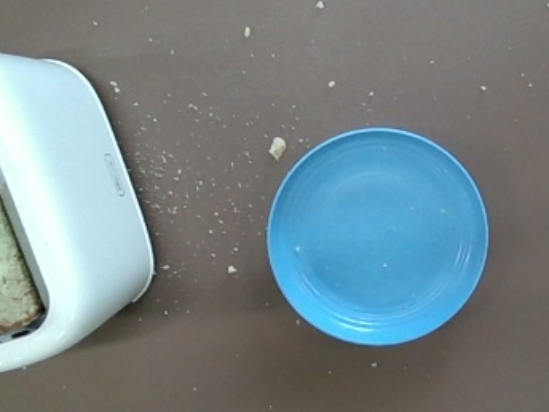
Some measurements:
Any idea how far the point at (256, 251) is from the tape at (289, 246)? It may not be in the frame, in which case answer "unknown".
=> unknown
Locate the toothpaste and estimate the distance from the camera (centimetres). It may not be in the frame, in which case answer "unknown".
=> unknown
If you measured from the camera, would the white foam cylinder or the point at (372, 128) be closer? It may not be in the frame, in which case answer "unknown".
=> unknown
